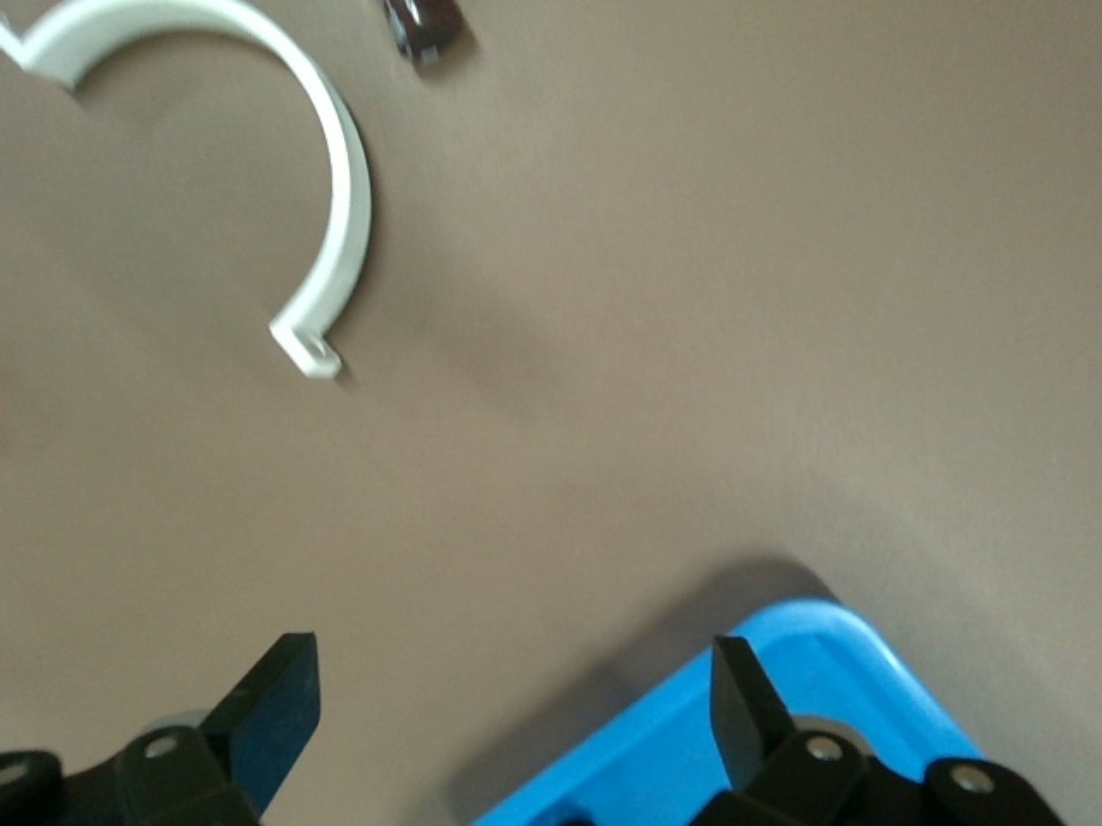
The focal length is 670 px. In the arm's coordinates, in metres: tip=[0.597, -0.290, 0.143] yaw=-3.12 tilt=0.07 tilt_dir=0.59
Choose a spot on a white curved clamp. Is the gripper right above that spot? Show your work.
White curved clamp: at (78, 33)
Going straight down, the gripper lands at: (554, 512)
Gap right in the image ≈ -0.193 m
Gap up in the image ≈ 0.213 m
Image right, in the arm's axes = (cos(yaw), sin(yaw)) = (cos(-3.12), sin(-3.12)) = (-1.000, -0.022)
Image up, in the arm's axes = (-sin(yaw), cos(yaw)) = (0.022, -1.000)
Move = gap right * image right + gap up * image up = -0.193 * (-1.000, -0.022) + 0.213 * (0.022, -1.000) = (0.198, -0.209) m
New position = tip + move = (0.597, -0.290) + (0.198, -0.209) = (0.795, -0.499) m
Distance to move = sqrt(0.198^2 + (-0.209)^2) = 0.288 m
Lined up (within 0.02 m)? 0.288 >= 0.02, so no
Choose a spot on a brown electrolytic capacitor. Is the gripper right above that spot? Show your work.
Brown electrolytic capacitor: at (426, 26)
Going straight down, the gripper lands at: (554, 512)
Gap right in the image ≈ -0.044 m
Gap up in the image ≈ 0.204 m
Image right, in the arm's axes = (cos(yaw), sin(yaw)) = (cos(-3.12), sin(-3.12)) = (-1.000, -0.022)
Image up, in the arm's axes = (-sin(yaw), cos(yaw)) = (0.022, -1.000)
Move = gap right * image right + gap up * image up = -0.044 * (-1.000, -0.022) + 0.204 * (0.022, -1.000) = (0.048, -0.203) m
New position = tip + move = (0.597, -0.290) + (0.048, -0.203) = (0.645, -0.493) m
Distance to move = sqrt(0.048^2 + (-0.203)^2) = 0.209 m
Lined up (within 0.02 m)? 0.209 >= 0.02, so no
